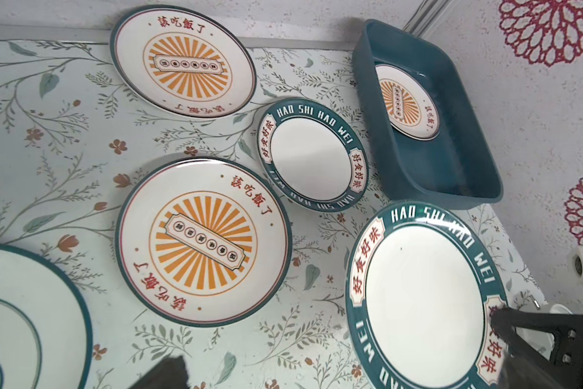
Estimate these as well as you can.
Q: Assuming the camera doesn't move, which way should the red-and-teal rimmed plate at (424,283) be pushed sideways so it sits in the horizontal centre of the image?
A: left
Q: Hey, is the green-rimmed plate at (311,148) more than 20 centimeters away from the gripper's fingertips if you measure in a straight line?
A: yes
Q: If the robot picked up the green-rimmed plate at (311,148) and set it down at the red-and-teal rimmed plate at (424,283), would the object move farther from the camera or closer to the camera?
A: closer
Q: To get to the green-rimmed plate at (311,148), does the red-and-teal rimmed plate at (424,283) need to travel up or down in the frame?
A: up
